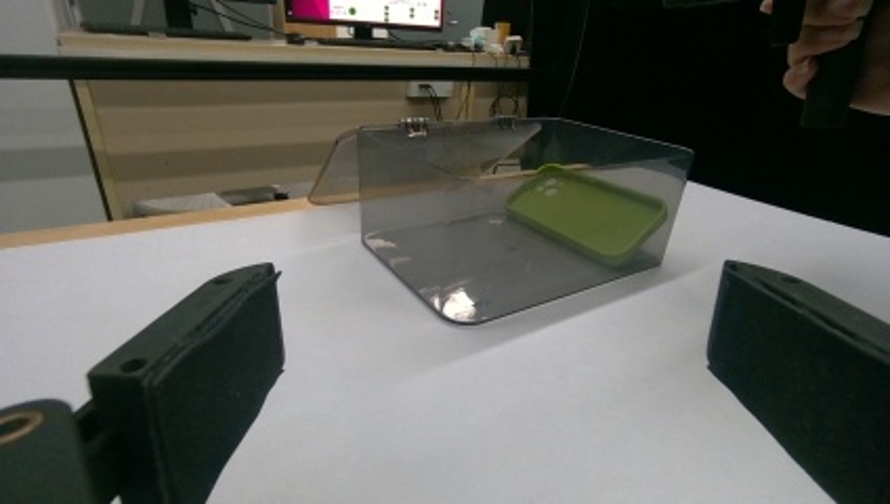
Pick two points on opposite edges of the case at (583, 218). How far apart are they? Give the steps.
True span ≈ 4.7 cm
Opposite edges: (574, 246), (597, 181)
Apparent span = √((597 - 574)² + (246 - 181)²) = 69 px
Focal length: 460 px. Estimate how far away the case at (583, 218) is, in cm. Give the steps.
Depth = focal length × true span / apparent span = 460 × 4.7 / 69 = 31.3 cm
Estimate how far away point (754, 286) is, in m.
0.078
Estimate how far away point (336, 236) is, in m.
0.414
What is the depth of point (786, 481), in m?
0.198
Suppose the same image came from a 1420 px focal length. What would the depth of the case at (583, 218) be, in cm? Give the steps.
Depth = focal length × true span / apparent span = 1420 × 4.7 / 69 = 96.7 cm
